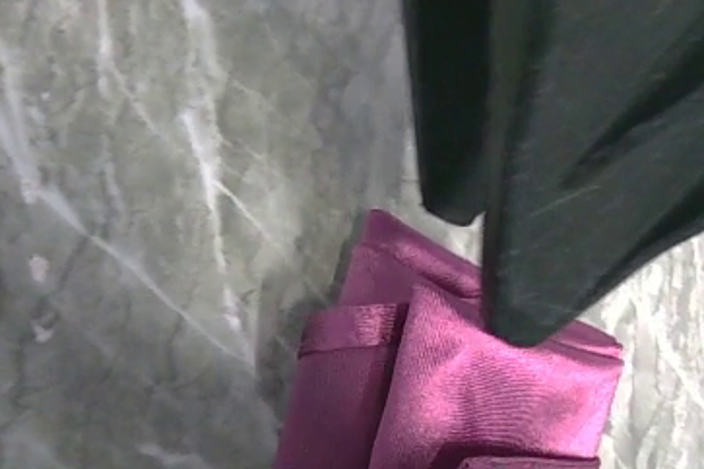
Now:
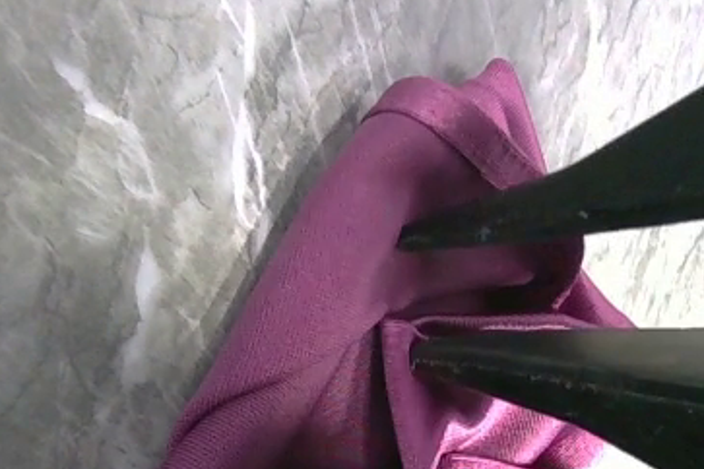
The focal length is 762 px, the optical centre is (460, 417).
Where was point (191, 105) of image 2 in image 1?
[226, 421]
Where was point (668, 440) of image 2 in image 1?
moved
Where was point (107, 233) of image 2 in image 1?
out of view
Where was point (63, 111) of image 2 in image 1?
out of view
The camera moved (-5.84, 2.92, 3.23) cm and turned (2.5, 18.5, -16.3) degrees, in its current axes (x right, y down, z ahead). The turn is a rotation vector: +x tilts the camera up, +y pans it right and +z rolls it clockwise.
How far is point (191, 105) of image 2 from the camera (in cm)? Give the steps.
Match in image 1: (226, 421)
Lens distortion: small
Corrected for the turn = (226, 421) rotated by (-2.5, -18.5, 16.3) degrees = (-76, 341)
Parallax in x = -76 - 191 = -267 px
Pixels from centre = -76 - 460 = -536 px
Depth = (focal length · move right - pixels from centre · move ahead) / parallax = (762 · (-5.84) - (-536) · 3.23) / (-267) = (-4450.08 - (-1731.28)) / (-267) = -2718.8 / (-267) = 10.2 cm
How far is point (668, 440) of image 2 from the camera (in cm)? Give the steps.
Match in image 1: it moved, so can't triangulate
Estimated depth ≈ 9.8 cm
